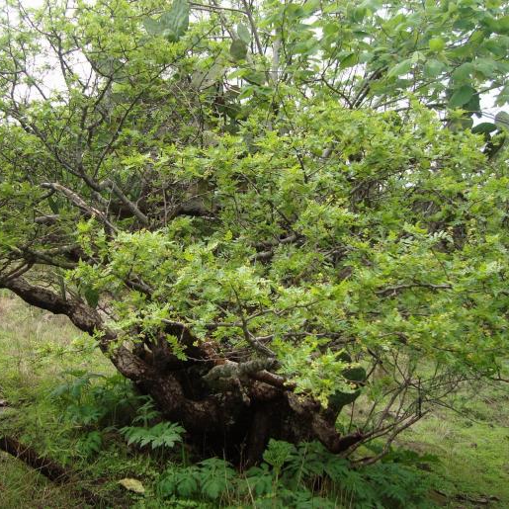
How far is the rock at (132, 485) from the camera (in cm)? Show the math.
Edges: (117, 481), (146, 491)
Actual size ~ 20.3 cm
Apparent size = sqrt((146 - 117)**2 + (491 - 481)**2) = 31 px
Focal length ~ 560 px
Depth = focal length * actual size / apparent size = 560 * 20.3 / 31 = 366.7 cm
